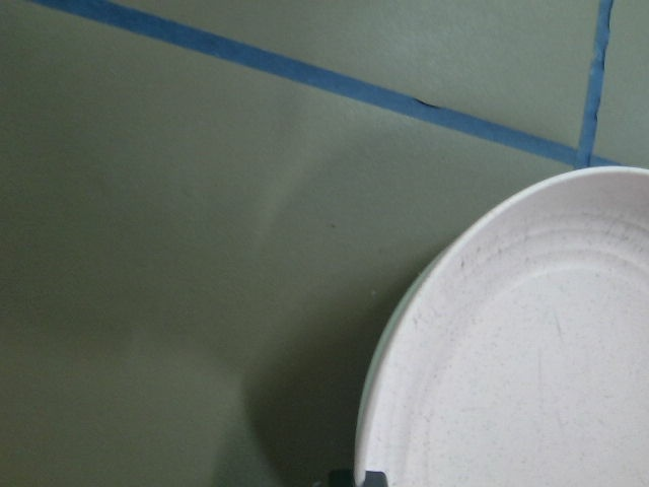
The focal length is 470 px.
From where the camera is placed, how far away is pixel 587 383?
8.51 inches

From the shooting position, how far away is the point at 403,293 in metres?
0.22

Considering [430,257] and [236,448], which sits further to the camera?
[430,257]

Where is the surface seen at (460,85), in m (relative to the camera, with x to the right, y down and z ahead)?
(0.068, -0.081, 0.237)

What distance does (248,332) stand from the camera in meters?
0.20

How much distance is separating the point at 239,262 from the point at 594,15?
9.29 inches

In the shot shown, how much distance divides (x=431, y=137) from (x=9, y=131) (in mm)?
183

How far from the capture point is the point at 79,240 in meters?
0.19

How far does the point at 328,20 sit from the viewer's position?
218mm

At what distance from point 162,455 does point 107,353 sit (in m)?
0.05

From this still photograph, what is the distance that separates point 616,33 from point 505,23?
0.07 m

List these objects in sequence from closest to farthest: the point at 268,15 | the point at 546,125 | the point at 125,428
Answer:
the point at 125,428, the point at 268,15, the point at 546,125

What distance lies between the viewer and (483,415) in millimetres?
199

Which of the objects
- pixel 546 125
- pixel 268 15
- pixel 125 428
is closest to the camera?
pixel 125 428

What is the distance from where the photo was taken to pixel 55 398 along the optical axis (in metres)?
0.18

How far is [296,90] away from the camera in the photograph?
0.21 metres

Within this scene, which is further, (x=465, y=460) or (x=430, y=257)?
(x=430, y=257)

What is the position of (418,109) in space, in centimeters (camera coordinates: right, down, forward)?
(4.6, -6.7, 23.1)

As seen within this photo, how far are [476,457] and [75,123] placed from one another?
21.4 cm

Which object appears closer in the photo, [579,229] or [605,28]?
[579,229]

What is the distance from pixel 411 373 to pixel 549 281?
81 mm

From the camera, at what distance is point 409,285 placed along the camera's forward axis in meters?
0.22

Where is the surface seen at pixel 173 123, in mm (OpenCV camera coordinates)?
(-64, -52, 200)
